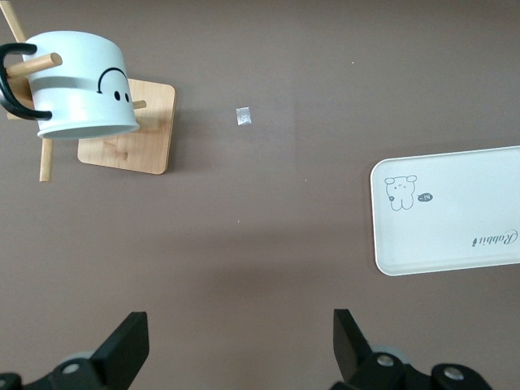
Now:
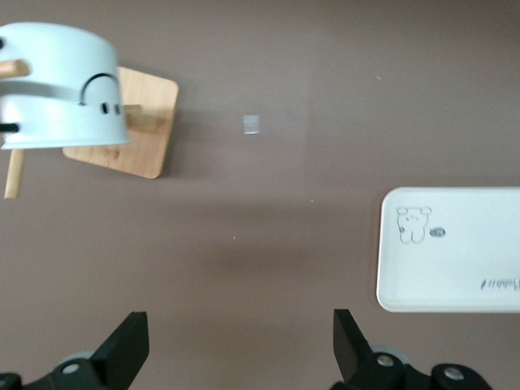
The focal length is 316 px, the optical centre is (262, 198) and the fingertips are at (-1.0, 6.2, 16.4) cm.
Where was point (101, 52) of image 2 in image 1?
[112, 50]
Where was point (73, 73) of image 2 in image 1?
[91, 68]
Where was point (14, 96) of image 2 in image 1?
[46, 89]
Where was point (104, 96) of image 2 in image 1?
[116, 85]
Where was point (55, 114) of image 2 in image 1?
[79, 101]
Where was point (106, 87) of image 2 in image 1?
[117, 79]
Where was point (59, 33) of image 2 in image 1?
[79, 37]
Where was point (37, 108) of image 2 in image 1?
[64, 97]
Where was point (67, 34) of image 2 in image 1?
[85, 37]
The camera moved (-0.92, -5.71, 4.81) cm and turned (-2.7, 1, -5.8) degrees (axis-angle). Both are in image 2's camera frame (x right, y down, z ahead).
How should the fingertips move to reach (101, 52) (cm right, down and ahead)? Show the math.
Same point in image 1: (112, 50)
Lens distortion: small
With the camera's turn undone = (112, 50) rotated by (2.7, -1, 5.8) degrees = (118, 15)
Parallax in y = 15 - 52 = -37 px
Pixels from centre = 15 - 198 = -183 px
Depth = (focal length × move down - pixels from centre × move ahead) / parallax = (316 × (-5.71) - (-183) × 4.81) / (-37) = (-1804.36 - (-880.23)) / (-37) = -924.13 / (-37) = 25.0 cm
Right of the camera ≈ -12.9 cm
Down from the camera ≈ -11.7 cm
Offset = (right, down, depth) - fingertips = (-12.9, -11.7, 25.0) - (-1.0, 6.2, 16.4) = (-11.9, -17.9, 8.6) cm
Is that point where the fingertips would close? no
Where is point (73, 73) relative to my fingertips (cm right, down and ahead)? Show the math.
Same point in image 1: (91, 68)
Lens distortion: small
With the camera's turn undone = (91, 68) rotated by (2.7, -1, 5.8) degrees = (95, 31)
Parallax in y = 31 - 73 = -42 px
Pixels from centre = 31 - 198 = -167 px
Depth = (focal length × move down - pixels from centre × move ahead) / parallax = (316 × (-5.71) - (-167) × 4.81) / (-42) = (-1804.36 - (-803.27)) / (-42) = -1001.09 / (-42) = 23.8 cm
Right of the camera ≈ -14.5 cm
Down from the camera ≈ -9.5 cm
Offset = (right, down, depth) - fingertips = (-14.5, -9.5, 23.8) - (-1.0, 6.2, 16.4) = (-13.5, -15.7, 7.4) cm
Is that point where the fingertips would close? no
